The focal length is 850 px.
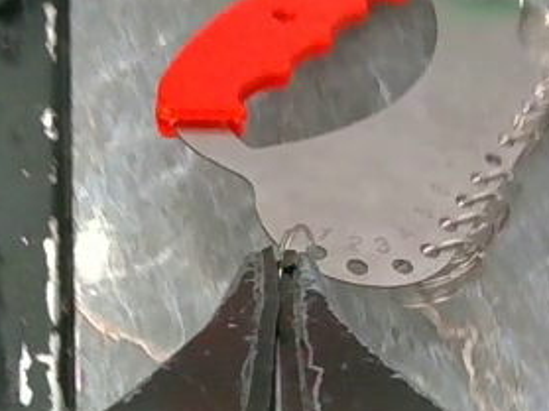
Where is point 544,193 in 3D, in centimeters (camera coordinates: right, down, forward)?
(8.2, -0.4, 25.7)

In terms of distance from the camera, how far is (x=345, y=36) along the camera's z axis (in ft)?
0.876

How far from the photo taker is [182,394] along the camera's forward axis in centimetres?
8.6

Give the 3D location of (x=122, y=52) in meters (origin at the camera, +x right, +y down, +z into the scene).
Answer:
(-0.047, -0.048, 0.263)

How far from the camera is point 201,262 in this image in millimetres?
246

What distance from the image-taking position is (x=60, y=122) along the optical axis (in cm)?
25.8

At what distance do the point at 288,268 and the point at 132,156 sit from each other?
127mm

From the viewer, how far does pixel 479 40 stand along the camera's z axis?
9.87 inches

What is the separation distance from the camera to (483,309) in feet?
0.809

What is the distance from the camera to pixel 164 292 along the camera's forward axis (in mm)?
244

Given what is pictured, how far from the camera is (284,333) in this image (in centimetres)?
10.8

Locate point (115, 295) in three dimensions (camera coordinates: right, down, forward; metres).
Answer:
(-0.045, 0.025, 0.243)

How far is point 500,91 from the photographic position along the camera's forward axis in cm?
23.0
